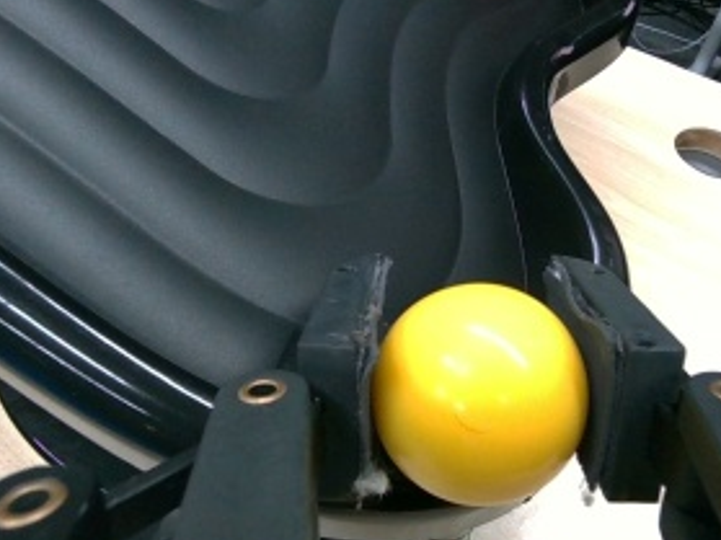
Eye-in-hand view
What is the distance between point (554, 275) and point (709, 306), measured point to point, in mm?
203

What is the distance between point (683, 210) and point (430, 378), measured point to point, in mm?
279

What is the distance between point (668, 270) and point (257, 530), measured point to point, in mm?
273

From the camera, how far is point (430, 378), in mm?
79

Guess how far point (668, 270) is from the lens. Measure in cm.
26.8

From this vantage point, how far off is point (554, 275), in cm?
10.1

